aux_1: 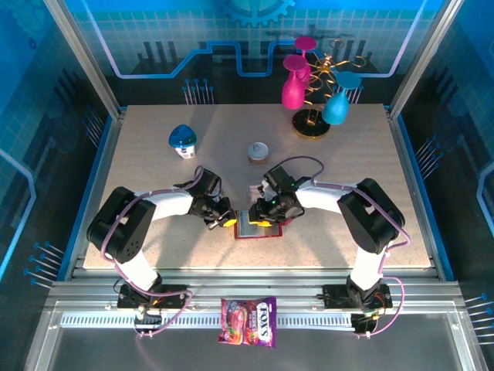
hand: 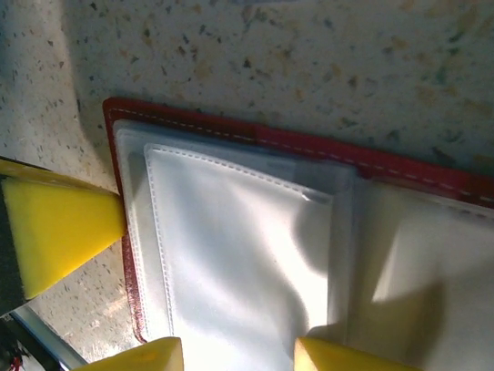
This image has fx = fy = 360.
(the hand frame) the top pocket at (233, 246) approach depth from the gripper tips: 1.6 cm
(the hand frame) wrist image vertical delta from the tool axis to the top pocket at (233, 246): 2.3 cm up
